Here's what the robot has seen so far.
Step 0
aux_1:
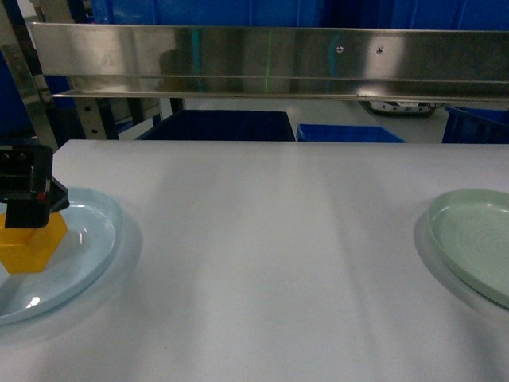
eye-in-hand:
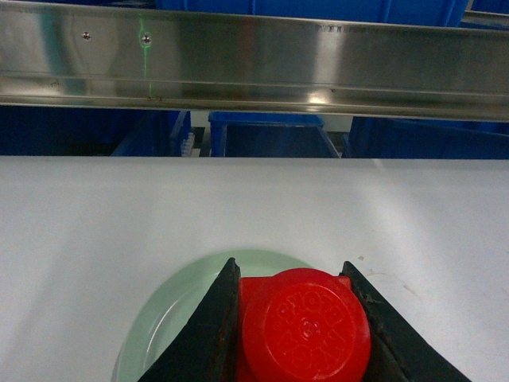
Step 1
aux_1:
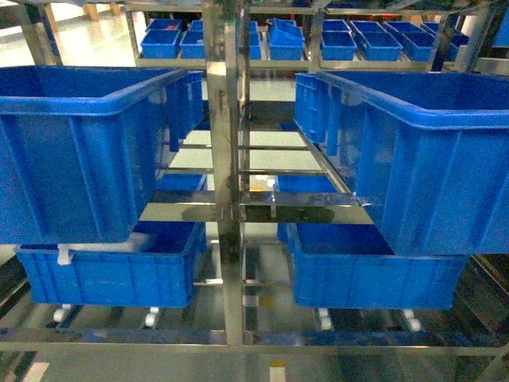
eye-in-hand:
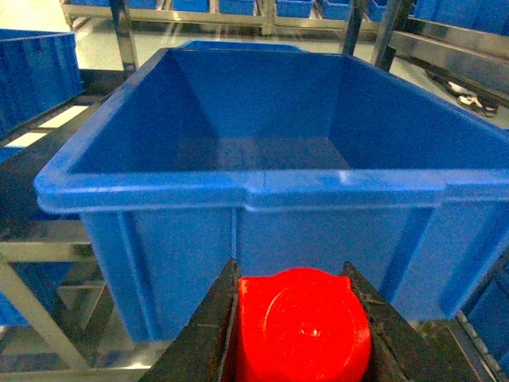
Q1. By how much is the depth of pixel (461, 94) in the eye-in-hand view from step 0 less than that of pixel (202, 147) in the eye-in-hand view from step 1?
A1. 24.9 cm

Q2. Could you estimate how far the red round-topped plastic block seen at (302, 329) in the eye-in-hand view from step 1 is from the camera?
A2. 6.7 cm

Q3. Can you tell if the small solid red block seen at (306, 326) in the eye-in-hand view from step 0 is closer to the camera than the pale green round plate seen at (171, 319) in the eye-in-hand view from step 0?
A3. yep

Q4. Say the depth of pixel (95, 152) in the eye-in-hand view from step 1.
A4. 22.4 cm

